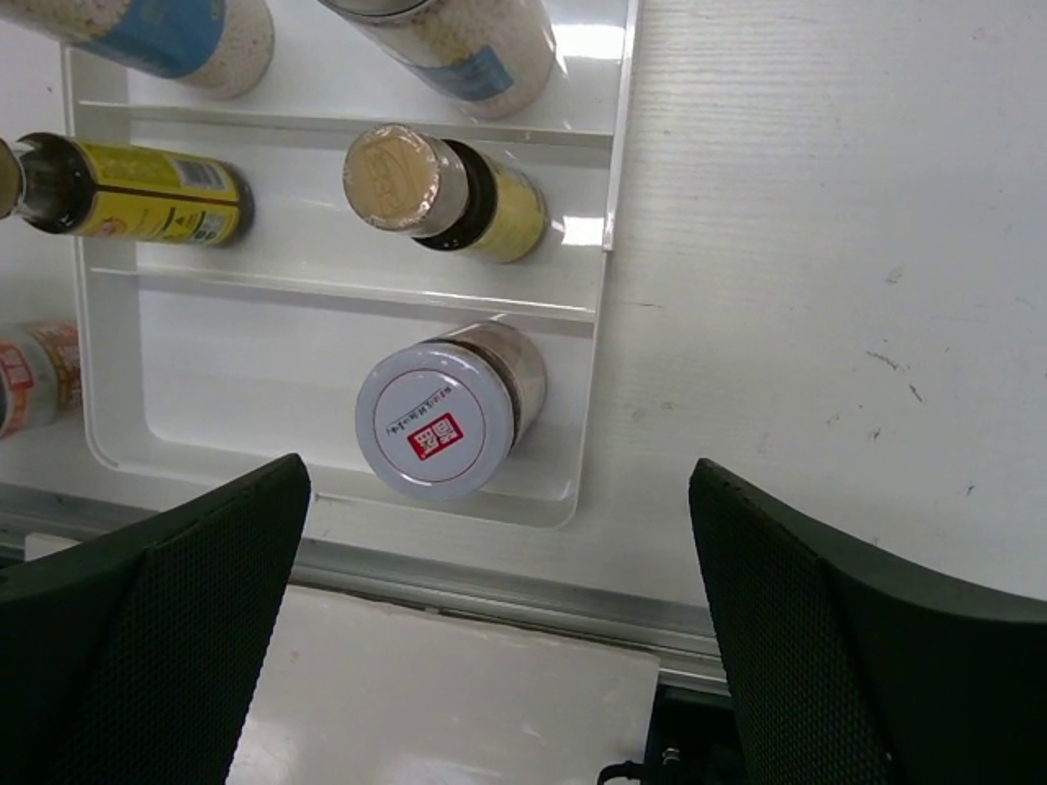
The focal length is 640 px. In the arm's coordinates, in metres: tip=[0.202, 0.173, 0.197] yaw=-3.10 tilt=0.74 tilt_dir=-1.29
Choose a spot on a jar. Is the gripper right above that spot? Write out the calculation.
Jar: pixel (445, 408)
Going straight down, the gripper lands at: (587, 374)
Error right in the picture: about -0.042 m
Error up in the picture: about -0.001 m
Picture right, in the arm's axes = (cos(yaw), sin(yaw)) = (cos(-3.10), sin(-3.10)) = (-0.999, -0.042)
Picture up, in the arm's axes = (-sin(yaw), cos(yaw)) = (0.042, -0.999)
Move = error right * picture right + error up * picture up = -0.042 * (-0.999, -0.042) + (-0.001) * (0.042, -0.999) = (0.042, 0.003) m
Target = tip + move = (0.202, 0.173) + (0.042, 0.003) = (0.244, 0.176) m
Length of the move = sqrt(0.042^2 + 0.003^2) = 0.042 m
Lined up (within 0.02 m)? 0.042 >= 0.02, so no
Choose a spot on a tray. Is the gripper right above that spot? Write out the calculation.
Tray: pixel (226, 358)
Going straight down, the gripper lands at: (587, 374)
Error right in the picture: about -0.203 m
Error up in the picture: about 0.003 m
Picture right, in the arm's axes = (cos(yaw), sin(yaw)) = (cos(-3.10), sin(-3.10)) = (-0.999, -0.042)
Picture up, in the arm's axes = (-sin(yaw), cos(yaw)) = (0.042, -0.999)
Move = error right * picture right + error up * picture up = -0.203 * (-0.999, -0.042) + 0.003 * (0.042, -0.999) = (0.203, 0.006) m
Target = tip + move = (0.202, 0.173) + (0.203, 0.006) = (0.405, 0.179) m
Length of the move = sqrt(0.203^2 + 0.006^2) = 0.203 m
Lined up (within 0.02 m)? 0.203 >= 0.02, so no
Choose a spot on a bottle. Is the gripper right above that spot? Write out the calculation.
Bottle: pixel (71, 187)
Going straight down, the gripper lands at: (587, 374)
Error right in the picture: about -0.178 m
Error up in the picture: about 0.078 m
Picture right, in the arm's axes = (cos(yaw), sin(yaw)) = (cos(-3.10), sin(-3.10)) = (-0.999, -0.042)
Picture up, in the arm's axes = (-sin(yaw), cos(yaw)) = (0.042, -0.999)
Move = error right * picture right + error up * picture up = -0.178 * (-0.999, -0.042) + 0.078 * (0.042, -0.999) = (0.181, -0.070) m
Target = tip + move = (0.202, 0.173) + (0.181, -0.070) = (0.383, 0.103) m
Length of the move = sqrt(0.181^2 + (-0.070)^2) = 0.194 m
Lined up (within 0.02 m)? 0.194 >= 0.02, so no
